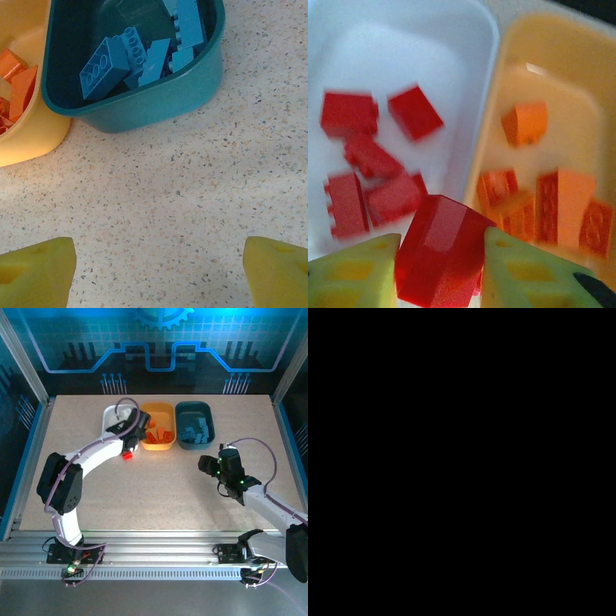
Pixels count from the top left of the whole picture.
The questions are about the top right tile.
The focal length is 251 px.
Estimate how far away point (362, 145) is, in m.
0.194
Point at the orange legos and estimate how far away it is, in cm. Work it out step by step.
Location: (525, 122)
Opposite edges: (503, 127), (547, 121)
Apparent size = √((547 - 503)² + (127 - 121)²) = 44 px
Actual size ≈ 4.1 cm
Depth = focal length · actual size / apparent size = 251 · 4.1 / 44 = 23.4 cm
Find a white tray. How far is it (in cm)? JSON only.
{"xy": [423, 51], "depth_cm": 25.8}
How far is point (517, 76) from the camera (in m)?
0.263
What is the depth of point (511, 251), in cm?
7.4
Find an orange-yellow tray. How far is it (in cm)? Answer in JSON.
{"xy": [564, 58], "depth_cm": 24.3}
